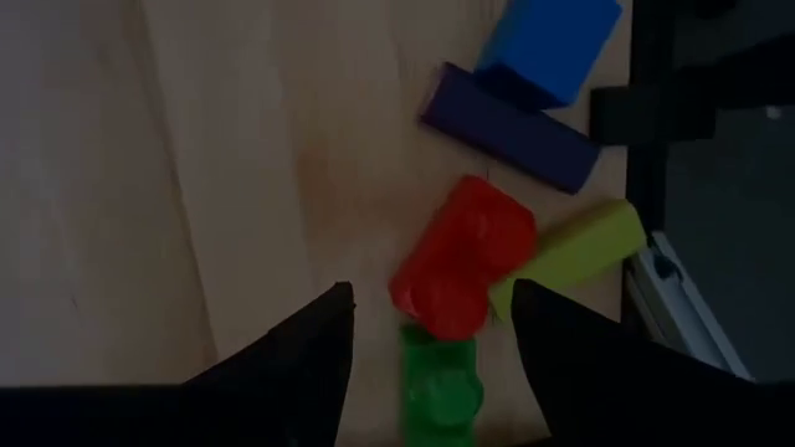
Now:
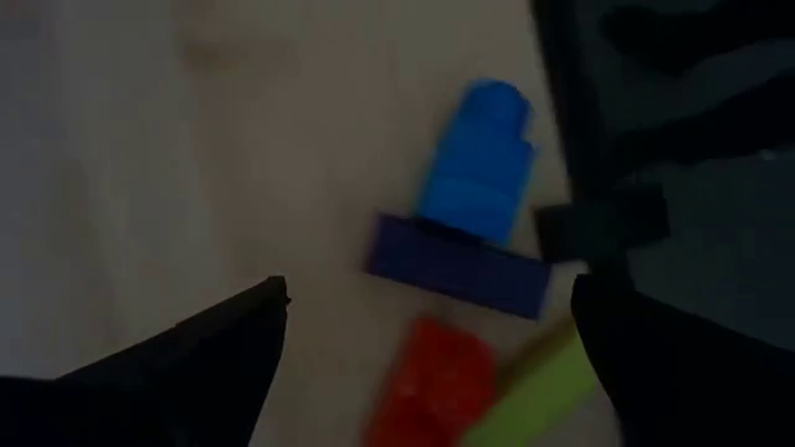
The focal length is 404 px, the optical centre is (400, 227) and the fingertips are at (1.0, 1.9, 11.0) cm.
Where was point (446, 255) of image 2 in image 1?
[505, 116]
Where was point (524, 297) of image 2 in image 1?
[571, 171]
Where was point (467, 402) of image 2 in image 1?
[511, 250]
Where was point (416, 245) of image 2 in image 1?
[476, 101]
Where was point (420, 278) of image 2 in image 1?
[475, 135]
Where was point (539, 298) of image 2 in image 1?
[585, 175]
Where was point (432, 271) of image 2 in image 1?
[489, 130]
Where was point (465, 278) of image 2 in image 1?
[519, 142]
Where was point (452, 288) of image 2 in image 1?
[504, 150]
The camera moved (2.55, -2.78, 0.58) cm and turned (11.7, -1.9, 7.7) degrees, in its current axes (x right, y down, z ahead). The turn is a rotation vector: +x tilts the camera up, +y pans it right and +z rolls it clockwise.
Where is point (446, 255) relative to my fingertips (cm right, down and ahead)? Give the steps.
Same point in image 1: (505, 116)
Lens distortion: small
With the camera's turn undone = (505, 116) rotated by (-11.7, 1.9, -7.7) degrees = (505, 187)
Parallax in y = 187 - 255 = -68 px
Pixels from centre = 187 - 227 = -40 px
Depth = (focal length * move down - pixels from centre * move ahead) / parallax = (404 * (-2.78) - (-40) * 0.58) / (-68) = (-1123.12 - (-23.2)) / (-68) = -1099.92 / (-68) = 16.2 cm
Right of the camera = (x - centre x) * depth / focal length = (446 - 400) * 16.2 / 404 = 1.8 cm
Down from the camera = (y - centre y) * depth / focal length = (255 - 227) * 16.2 / 404 = 1.1 cm
From the fingertips = (right, down, depth) - fingertips = (1.8, 1.1, 16.2) - (1.0, 1.9, 11.0) = (0.8, -0.8, 5.2) cm
Is that point where the fingertips would close? no
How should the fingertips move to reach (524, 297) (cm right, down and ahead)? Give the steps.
Same point in image 1: (571, 171)
Lens distortion: small
With the camera's turn undone = (571, 171) rotated by (-11.7, 1.9, -7.7) degrees = (581, 230)
Parallax in y = 230 - 297 = -67 px
Pixels from centre = 230 - 227 = 3 px
Depth = (focal length * move down - pixels from centre * move ahead) / parallax = (404 * (-2.78) - 3 * 0.58) / (-67) = (-1123.12 - 1.74) / (-67) = -1124.86 / (-67) = 16.8 cm
Right of the camera = (x - centre x) * depth / focal length = (524 - 400) * 16.8 / 404 = 5.2 cm
Down from the camera = (y - centre y) * depth / focal length = (297 - 227) * 16.8 / 404 = 2.9 cm
From the fingertips = (right, down, depth) - fingertips = (5.2, 2.9, 16.8) - (1.0, 1.9, 11.0) = (4.2, 1.0, 5.8) cm
Is that point where the fingertips would close? no
